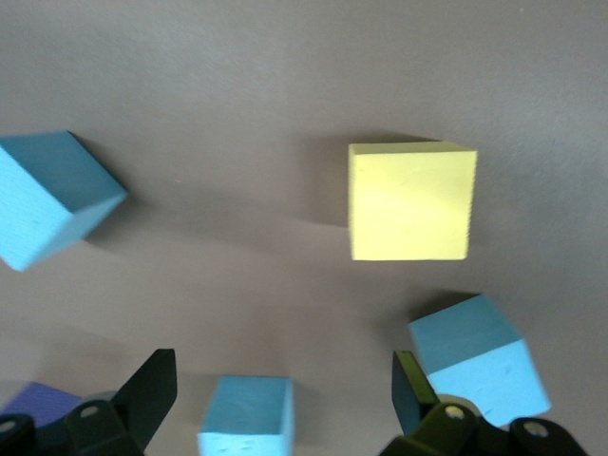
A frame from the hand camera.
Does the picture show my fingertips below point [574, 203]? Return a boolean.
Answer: true
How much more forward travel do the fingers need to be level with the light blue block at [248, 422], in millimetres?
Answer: roughly 99 mm
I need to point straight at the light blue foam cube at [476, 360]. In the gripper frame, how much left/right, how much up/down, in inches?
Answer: 4.5 in right, 0.9 in down
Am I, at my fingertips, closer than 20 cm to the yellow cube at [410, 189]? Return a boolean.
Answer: true
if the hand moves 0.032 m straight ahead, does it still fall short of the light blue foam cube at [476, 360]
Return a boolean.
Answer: true
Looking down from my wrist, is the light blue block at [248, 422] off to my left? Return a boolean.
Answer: true
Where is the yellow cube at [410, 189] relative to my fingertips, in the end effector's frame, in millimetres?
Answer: 65 mm right, 82 mm up, 37 mm forward
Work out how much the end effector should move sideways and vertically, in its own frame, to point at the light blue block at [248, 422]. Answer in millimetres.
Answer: 33 mm left, 87 mm down
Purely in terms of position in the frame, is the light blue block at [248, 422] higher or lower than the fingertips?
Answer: lower
